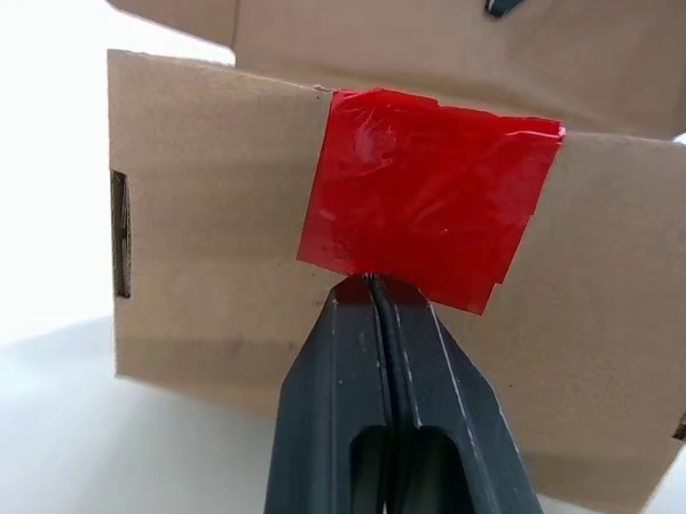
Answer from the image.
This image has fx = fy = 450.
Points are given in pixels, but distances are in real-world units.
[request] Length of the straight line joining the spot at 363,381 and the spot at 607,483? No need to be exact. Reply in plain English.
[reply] Straight-line distance, the spot at 363,381 to the spot at 607,483: 3 in.
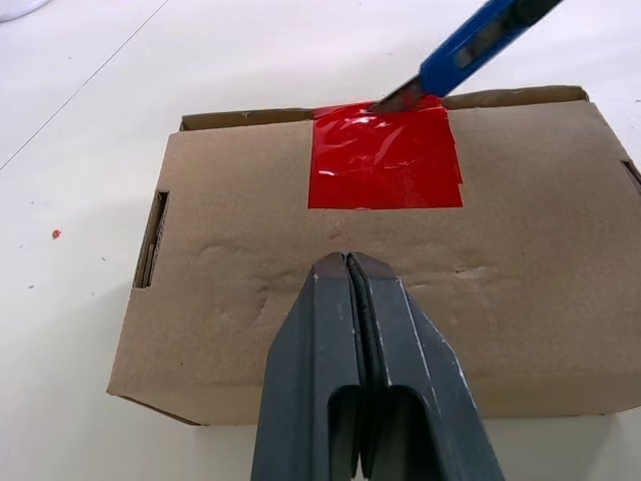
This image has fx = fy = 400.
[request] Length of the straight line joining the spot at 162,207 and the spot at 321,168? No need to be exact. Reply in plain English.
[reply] Straight-line distance, the spot at 162,207 to the spot at 321,168: 2 in.
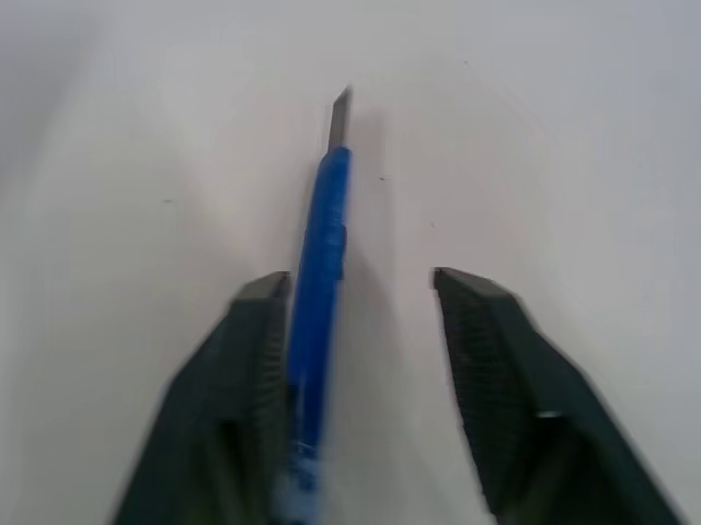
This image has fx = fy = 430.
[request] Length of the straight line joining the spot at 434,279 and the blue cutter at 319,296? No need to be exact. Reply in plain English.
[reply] Straight-line distance, the spot at 434,279 to the blue cutter at 319,296: 1 in.
